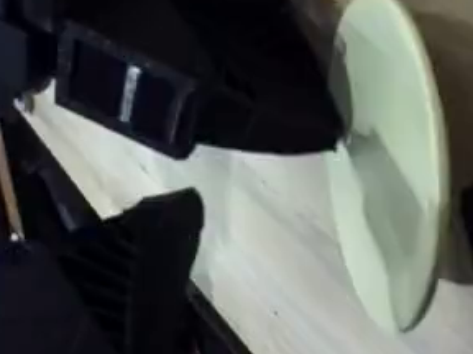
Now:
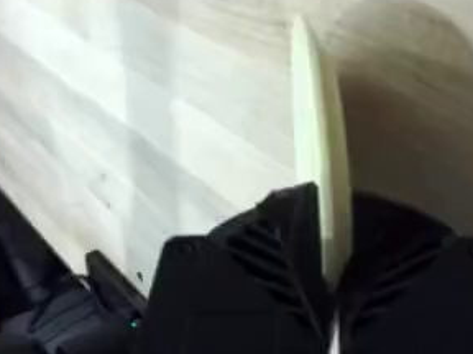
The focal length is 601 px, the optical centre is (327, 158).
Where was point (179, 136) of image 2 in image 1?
hidden
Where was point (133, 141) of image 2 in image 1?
hidden
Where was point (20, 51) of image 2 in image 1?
hidden
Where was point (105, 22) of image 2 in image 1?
out of view
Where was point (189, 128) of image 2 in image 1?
hidden
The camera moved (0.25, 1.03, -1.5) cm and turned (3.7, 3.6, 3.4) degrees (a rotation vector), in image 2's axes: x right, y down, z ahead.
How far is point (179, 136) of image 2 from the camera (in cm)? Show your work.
In image 1: hidden, so can't triangulate
Depth by eye: about 35.7 cm
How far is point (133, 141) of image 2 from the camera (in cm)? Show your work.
In image 1: hidden, so can't triangulate
Depth by eye: about 40.7 cm
